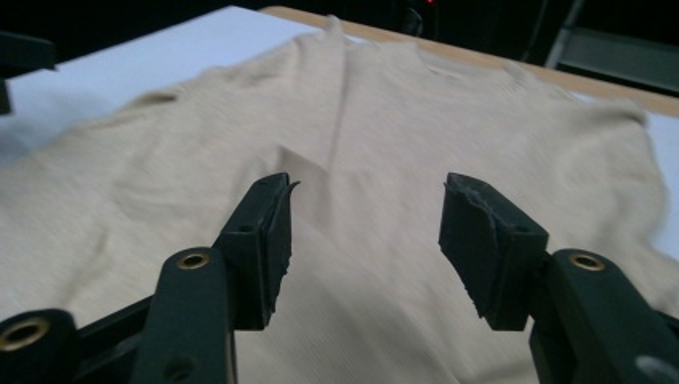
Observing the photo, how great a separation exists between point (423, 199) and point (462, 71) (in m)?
0.219

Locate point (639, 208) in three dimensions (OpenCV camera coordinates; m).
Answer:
(0.192, 0.011, 0.220)

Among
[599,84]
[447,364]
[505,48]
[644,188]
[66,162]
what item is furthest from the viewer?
[505,48]

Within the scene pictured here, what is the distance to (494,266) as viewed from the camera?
0.077 meters

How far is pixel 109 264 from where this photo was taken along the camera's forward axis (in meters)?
0.198

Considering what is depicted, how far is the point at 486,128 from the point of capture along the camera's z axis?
30.5cm

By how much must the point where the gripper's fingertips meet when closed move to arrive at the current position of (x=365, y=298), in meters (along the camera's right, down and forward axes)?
(0.006, 0.051, 0.076)

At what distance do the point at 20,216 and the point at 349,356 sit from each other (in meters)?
0.238

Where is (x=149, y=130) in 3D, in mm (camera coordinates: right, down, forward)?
(-157, -51, 287)

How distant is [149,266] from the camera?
0.198 meters

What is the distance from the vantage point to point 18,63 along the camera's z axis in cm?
27.3

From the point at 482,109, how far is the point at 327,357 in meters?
0.267

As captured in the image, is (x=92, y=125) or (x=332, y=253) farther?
(x=92, y=125)

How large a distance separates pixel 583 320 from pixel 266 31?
1.733 ft

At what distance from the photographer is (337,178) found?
0.848 feet

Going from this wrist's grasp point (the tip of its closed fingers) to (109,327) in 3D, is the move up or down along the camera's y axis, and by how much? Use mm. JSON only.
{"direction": "down", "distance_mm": 18}

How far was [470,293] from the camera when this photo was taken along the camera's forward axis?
0.088m

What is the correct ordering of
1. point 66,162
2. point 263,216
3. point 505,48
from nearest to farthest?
point 263,216 < point 66,162 < point 505,48

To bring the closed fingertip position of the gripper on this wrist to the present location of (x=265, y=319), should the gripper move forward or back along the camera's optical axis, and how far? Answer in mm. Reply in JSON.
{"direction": "back", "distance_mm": 35}

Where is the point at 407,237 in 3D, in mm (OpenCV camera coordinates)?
(43, 29, 219)

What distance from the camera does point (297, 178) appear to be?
0.258m

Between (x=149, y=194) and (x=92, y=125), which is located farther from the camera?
(x=92, y=125)

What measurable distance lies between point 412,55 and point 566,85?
0.612ft

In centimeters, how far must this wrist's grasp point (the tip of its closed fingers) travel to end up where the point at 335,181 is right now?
14.5

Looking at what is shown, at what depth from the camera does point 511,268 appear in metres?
0.074

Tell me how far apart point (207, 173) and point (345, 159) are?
10.5 cm

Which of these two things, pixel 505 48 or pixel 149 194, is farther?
pixel 505 48
